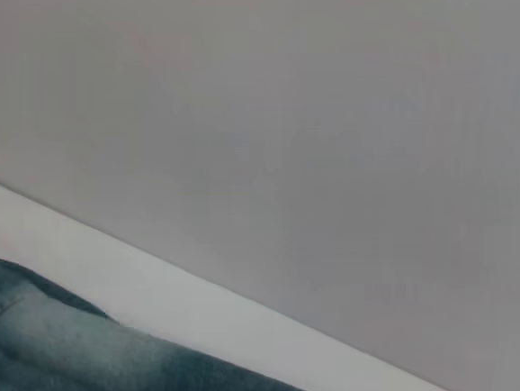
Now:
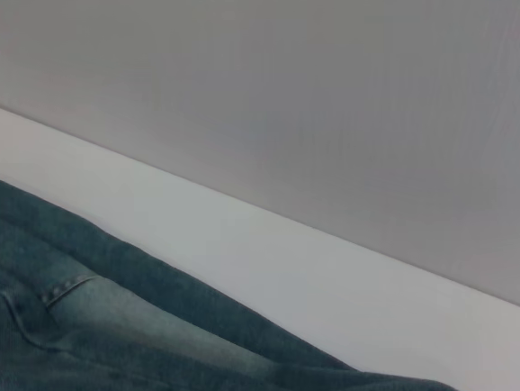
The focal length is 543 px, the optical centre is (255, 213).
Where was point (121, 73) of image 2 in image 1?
[166, 179]
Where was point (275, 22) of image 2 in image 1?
[297, 136]
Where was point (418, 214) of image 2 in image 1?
[422, 320]
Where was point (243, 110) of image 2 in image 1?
[266, 213]
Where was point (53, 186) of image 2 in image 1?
[89, 276]
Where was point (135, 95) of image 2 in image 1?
[175, 199]
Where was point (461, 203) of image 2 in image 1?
[461, 308]
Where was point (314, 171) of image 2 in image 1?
[326, 273]
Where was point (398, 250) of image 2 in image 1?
[404, 359]
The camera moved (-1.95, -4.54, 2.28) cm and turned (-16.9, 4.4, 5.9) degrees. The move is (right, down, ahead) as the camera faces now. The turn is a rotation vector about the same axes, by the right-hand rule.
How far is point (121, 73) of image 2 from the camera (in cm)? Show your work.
Match in image 1: (166, 179)
Lens distortion: small
With the camera's turn undone = (166, 179) rotated by (16.9, -4.4, -5.9) degrees = (103, 21)
Disparity in y = 21 - 73 = -52 px
Pixels from centre = 21 - 213 = -192 px
Depth = (focal length * move down - pixels from centre * move ahead) / disparity = (543 * (-4.54) - (-192) * 2.28) / (-52) = (-2465.22 - (-437.76)) / (-52) = -2027.46 / (-52) = 39.0 cm
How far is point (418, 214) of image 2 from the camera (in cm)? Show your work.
Match in image 1: (422, 320)
Lens distortion: small
With the camera's turn undone = (422, 320) rotated by (16.9, -4.4, -5.9) degrees = (377, 143)
Disparity in y = 143 - 214 = -71 px
Pixels from centre = 143 - 213 = -70 px
Depth = (focal length * move down - pixels from centre * move ahead) / disparity = (543 * (-4.54) - (-70) * 2.28) / (-71) = (-2465.22 - (-159.6)) / (-71) = -2305.62 / (-71) = 32.5 cm
